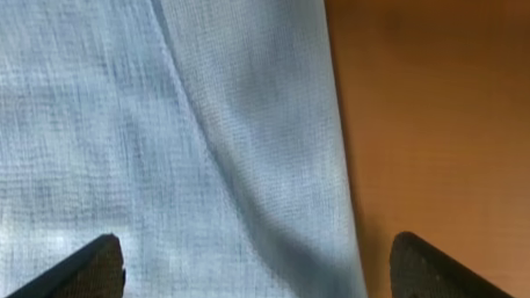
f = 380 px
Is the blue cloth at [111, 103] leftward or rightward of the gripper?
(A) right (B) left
B
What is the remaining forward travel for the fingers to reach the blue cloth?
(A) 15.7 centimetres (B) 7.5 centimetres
B
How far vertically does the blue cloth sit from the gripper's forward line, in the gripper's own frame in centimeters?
1.3 centimetres up
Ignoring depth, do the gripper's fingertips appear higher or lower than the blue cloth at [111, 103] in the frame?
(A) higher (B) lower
B
